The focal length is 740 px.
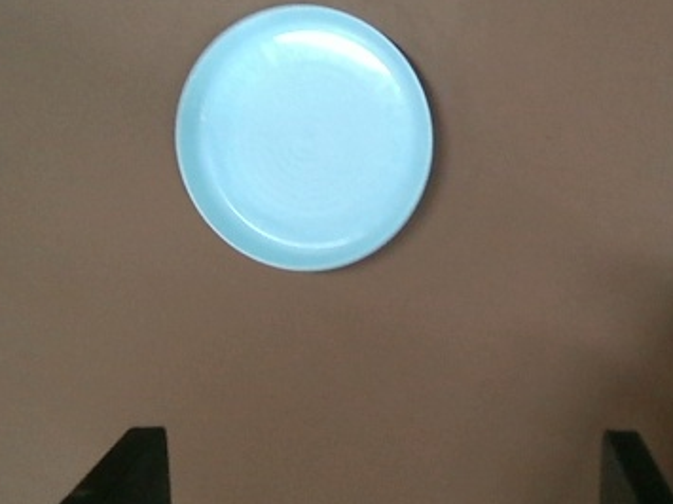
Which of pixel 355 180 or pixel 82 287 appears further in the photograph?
pixel 82 287

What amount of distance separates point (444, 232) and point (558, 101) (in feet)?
0.400

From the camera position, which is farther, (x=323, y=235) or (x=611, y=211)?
(x=323, y=235)

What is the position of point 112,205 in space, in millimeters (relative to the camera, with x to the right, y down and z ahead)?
(-168, -37, 583)

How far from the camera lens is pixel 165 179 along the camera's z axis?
569 mm

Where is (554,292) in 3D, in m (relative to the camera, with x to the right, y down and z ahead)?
(0.154, 0.029, 0.510)

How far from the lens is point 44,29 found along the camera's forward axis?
0.574 meters

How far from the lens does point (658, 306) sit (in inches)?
19.41

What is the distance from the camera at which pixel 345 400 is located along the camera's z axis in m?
0.562

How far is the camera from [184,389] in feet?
1.946

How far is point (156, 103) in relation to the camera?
561 mm

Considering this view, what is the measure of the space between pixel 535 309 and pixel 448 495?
15.6 cm

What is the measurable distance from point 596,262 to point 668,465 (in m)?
0.155

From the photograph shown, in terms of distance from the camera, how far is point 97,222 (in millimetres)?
589

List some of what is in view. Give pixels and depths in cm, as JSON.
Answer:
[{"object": "blue plate", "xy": [306, 139], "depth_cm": 53.0}]

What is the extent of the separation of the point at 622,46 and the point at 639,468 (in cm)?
40.9

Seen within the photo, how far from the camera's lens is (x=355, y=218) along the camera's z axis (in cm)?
52.9

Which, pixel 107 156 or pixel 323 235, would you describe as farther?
pixel 107 156
